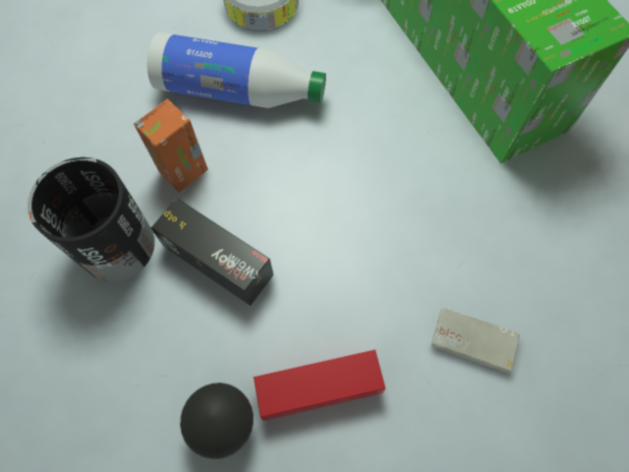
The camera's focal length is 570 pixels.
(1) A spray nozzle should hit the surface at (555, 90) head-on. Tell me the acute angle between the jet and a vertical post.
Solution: 90 degrees
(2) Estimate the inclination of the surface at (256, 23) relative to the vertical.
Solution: 0 degrees
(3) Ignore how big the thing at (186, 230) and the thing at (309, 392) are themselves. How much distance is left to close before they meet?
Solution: 0.067 meters
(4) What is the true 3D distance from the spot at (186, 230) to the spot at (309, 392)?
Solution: 0.172 meters
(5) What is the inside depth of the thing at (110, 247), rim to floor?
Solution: 0.097 meters
